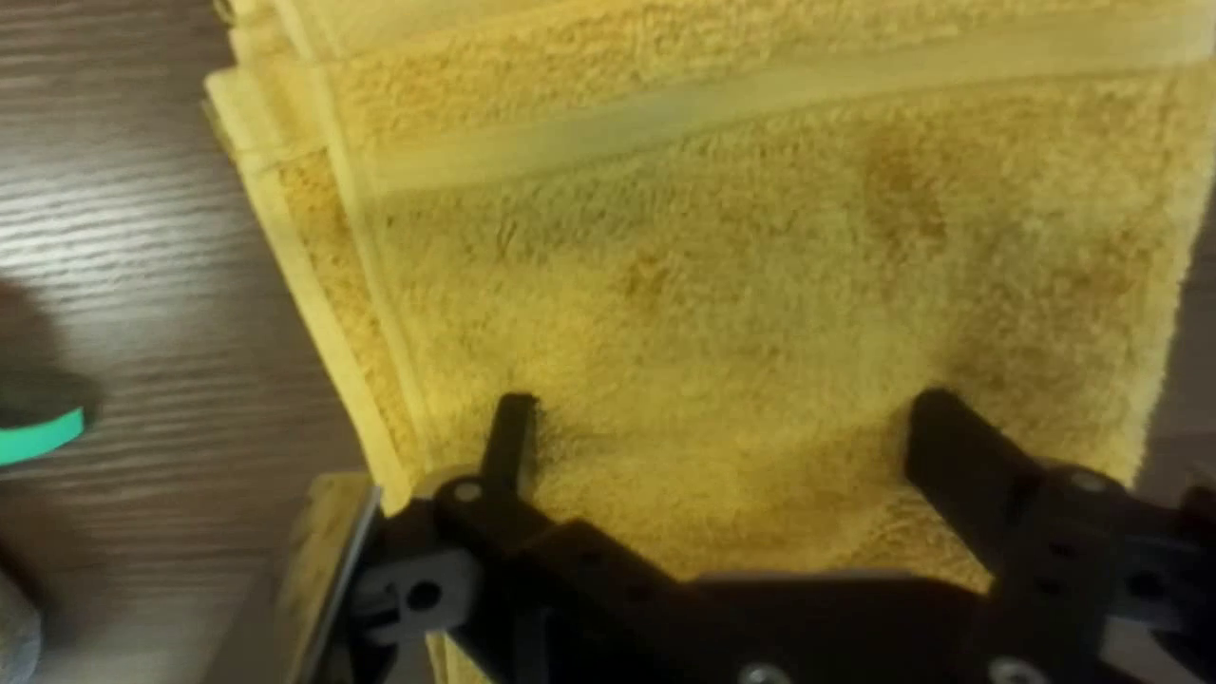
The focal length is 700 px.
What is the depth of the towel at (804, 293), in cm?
14.9
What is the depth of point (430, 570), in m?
0.112
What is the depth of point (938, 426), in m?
0.149
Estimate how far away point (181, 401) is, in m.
0.176
